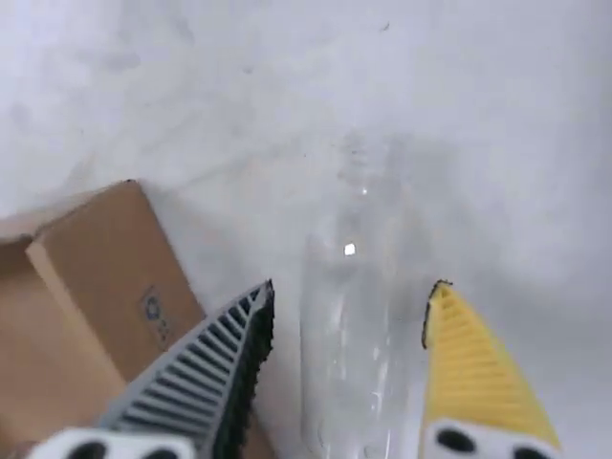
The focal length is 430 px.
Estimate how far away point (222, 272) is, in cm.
16.7
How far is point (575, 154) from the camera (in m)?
0.141
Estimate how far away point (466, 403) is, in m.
0.084
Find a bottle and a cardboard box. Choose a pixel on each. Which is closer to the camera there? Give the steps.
Bottle: at (356, 306), depth ≈ 16.7 cm
Cardboard box: at (88, 262), depth ≈ 12.3 cm
Compare the depths: 12.3 < 16.7
Closer: cardboard box
